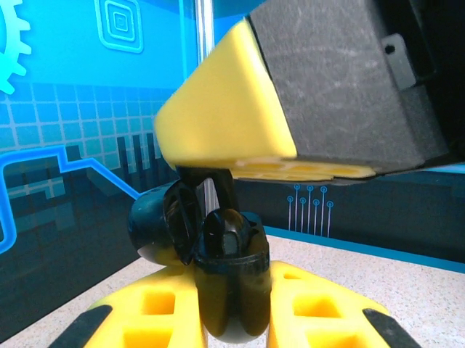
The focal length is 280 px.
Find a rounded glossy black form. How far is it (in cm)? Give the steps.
Location: (231, 257)
Edges: (195, 277), (269, 274)
Span in the image = sqrt((269 - 195)**2 + (277 - 274)**2) = 74 px
True span ~ 1.8 cm
Depth = focal length * true span / span in the image = 280 * 1.8 / 74 = 6.8 cm
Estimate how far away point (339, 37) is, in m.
0.067
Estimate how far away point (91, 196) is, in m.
0.566
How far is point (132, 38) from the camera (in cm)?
62.3
